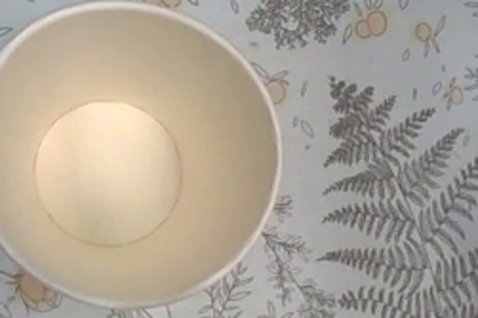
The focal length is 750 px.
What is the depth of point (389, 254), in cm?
35.4
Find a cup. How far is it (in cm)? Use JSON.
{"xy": [128, 147], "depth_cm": 31.9}
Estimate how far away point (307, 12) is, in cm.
33.9
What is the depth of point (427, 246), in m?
0.36
